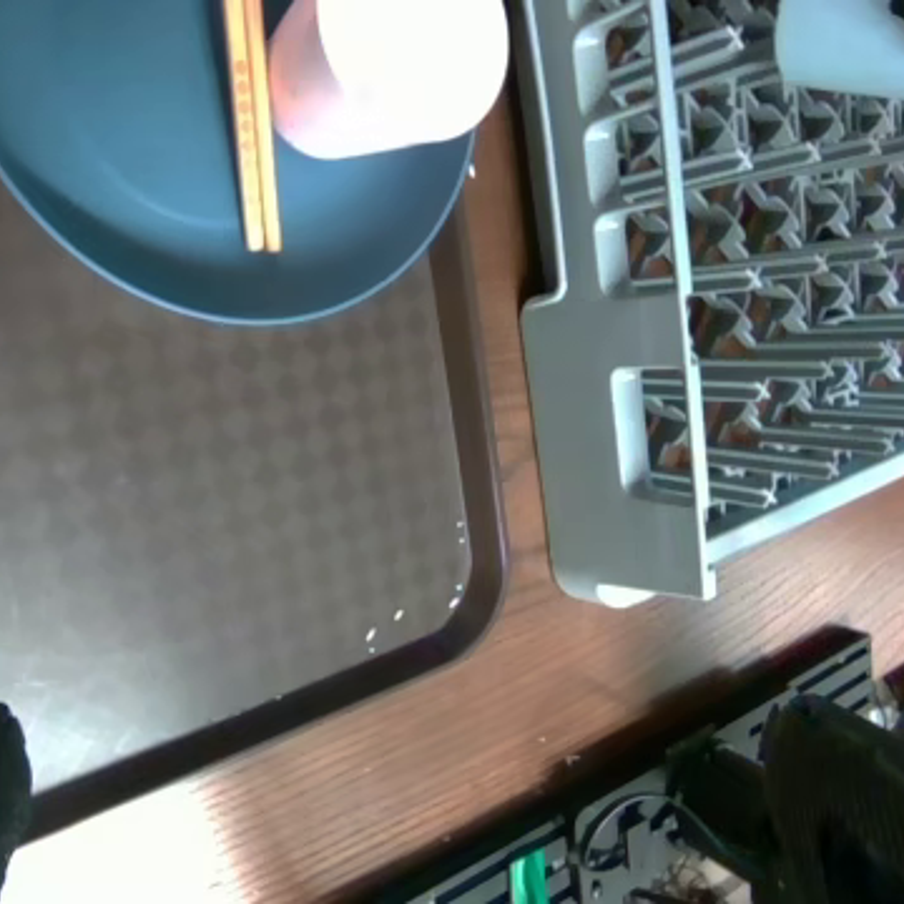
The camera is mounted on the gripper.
Quick one: lateral offset from the jaws to the blue plate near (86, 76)?

Left 4.5 in

Depth estimate for the blue plate, please.

12.0 in

